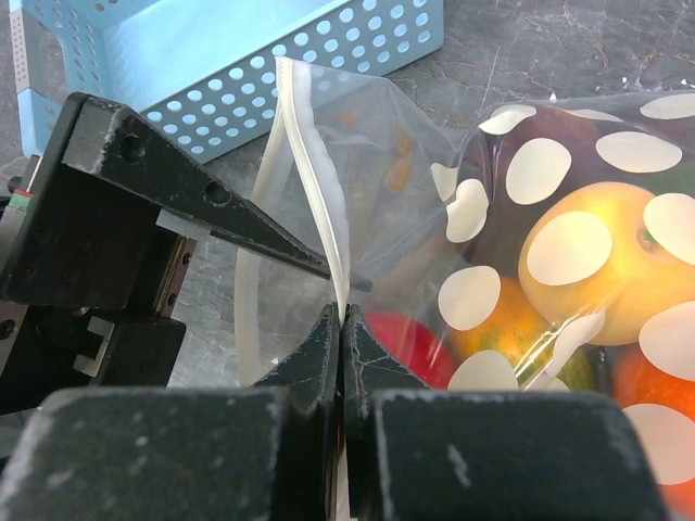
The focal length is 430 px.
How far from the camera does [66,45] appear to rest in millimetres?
340

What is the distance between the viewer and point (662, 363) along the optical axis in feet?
0.455

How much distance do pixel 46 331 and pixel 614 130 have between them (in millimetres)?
228

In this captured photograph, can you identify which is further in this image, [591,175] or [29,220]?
[591,175]

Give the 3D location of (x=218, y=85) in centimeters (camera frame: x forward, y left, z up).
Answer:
(25.5, 7.8, 10.7)

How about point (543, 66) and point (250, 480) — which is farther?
point (543, 66)

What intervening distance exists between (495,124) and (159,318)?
177mm

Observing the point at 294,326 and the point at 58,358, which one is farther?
the point at 294,326

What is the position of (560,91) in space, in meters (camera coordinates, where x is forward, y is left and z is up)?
(0.272, -0.138, 0.110)

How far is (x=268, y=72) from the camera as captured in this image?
10.23 inches

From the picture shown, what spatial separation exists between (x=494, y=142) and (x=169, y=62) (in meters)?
0.306

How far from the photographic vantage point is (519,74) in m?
0.283

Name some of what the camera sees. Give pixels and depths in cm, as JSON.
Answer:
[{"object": "yellow fruit", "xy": [632, 278], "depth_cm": 14.2}]

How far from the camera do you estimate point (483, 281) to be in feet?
0.586

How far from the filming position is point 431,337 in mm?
186

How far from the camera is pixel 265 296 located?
0.290m

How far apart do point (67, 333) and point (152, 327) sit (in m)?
0.031

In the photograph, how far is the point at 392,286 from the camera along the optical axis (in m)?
0.204
